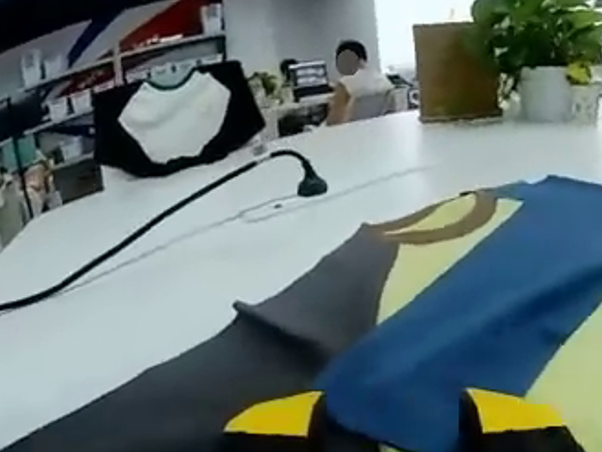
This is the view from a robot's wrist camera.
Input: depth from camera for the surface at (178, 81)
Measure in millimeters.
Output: 1014 millimeters.
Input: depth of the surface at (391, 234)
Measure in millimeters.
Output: 303 millimeters.
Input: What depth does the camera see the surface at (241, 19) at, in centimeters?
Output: 463.2 centimeters.
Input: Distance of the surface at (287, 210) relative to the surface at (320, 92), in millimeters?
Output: 3013 millimeters.
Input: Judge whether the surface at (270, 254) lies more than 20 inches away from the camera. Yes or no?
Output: No.
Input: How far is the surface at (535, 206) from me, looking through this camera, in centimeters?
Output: 29.2 centimeters.
